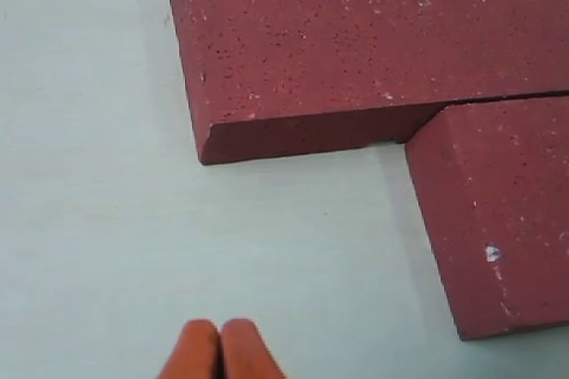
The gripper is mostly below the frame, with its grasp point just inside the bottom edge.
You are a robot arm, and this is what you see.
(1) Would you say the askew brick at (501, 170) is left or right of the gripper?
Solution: right
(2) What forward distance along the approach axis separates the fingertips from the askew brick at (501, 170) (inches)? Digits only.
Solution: 7.4
